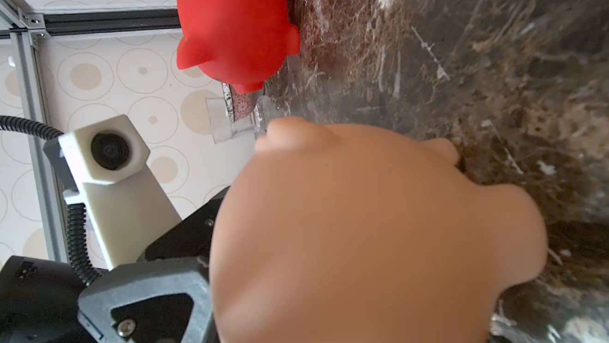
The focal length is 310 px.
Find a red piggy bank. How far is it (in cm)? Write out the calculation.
Position in the image: (241, 36)
Opposite edges: (179, 15), (287, 15)
Size in pixels = 287 - 179 = 108 px
Actual size ~ 9.5 cm
Depth = focal length * actual size / size in pixels = 310 * 9.5 / 108 = 27.3 cm
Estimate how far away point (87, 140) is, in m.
0.166
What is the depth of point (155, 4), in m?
0.715
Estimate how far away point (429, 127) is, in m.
0.154
